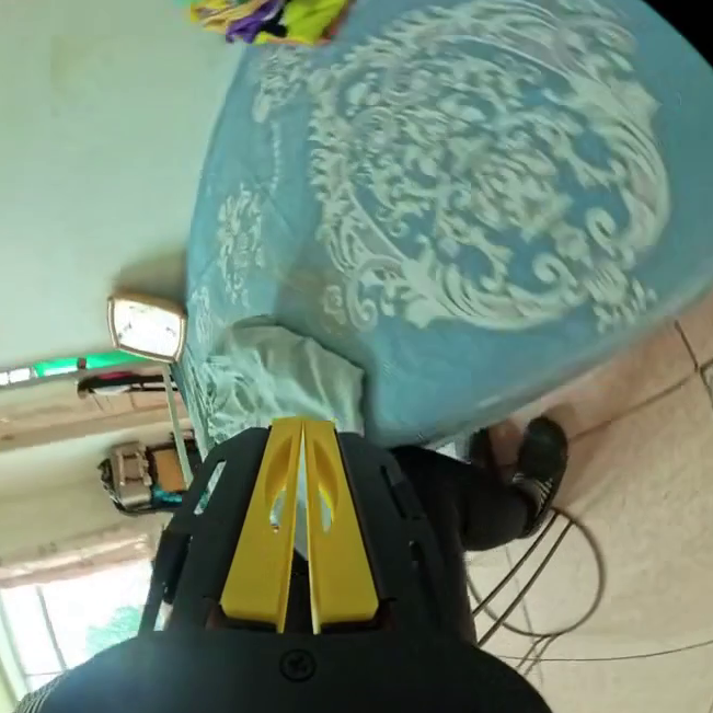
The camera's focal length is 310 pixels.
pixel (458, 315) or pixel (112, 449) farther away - pixel (112, 449)
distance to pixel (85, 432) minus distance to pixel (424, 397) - 140.6 cm
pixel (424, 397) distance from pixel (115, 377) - 163.0 cm
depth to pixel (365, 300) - 30.9 cm
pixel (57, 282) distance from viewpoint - 78.4 cm
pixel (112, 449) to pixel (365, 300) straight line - 274.6 cm
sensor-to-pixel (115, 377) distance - 125.9 cm
